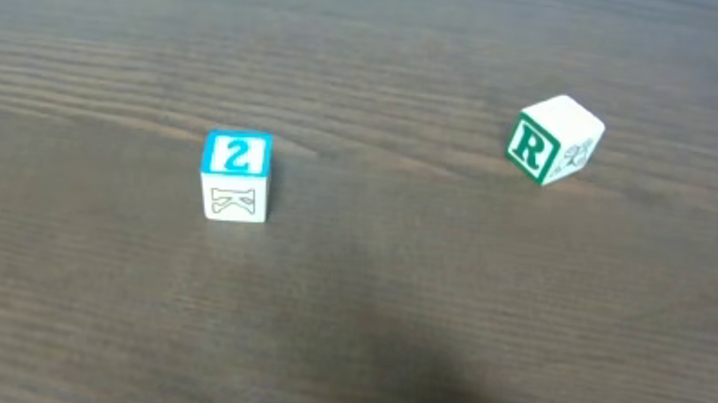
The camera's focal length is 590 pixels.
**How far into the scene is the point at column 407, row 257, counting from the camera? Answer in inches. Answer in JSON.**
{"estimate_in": 10.8}

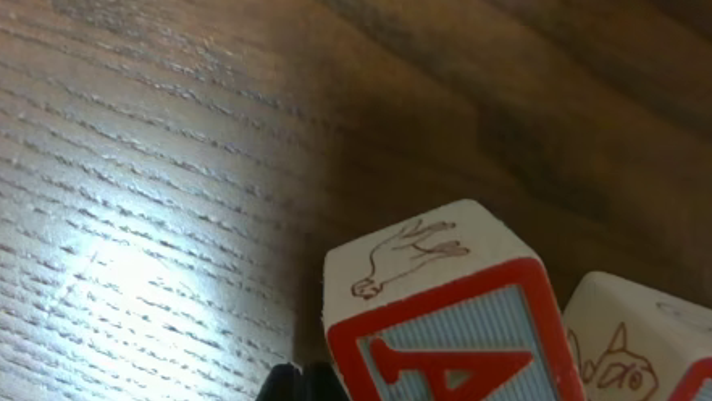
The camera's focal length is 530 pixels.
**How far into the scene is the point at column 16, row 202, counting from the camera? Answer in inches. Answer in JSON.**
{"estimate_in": 3.6}

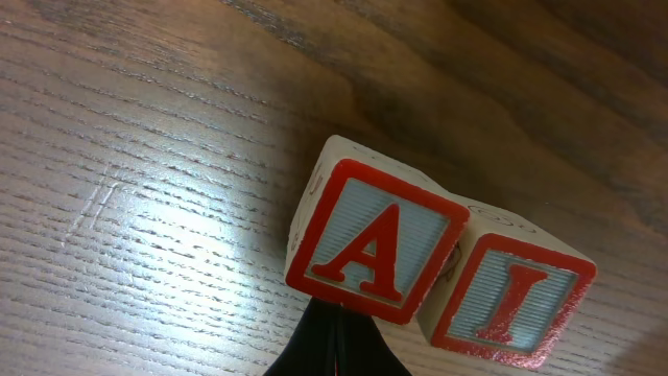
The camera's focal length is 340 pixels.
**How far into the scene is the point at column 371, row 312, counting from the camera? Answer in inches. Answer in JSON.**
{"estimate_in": 2.9}

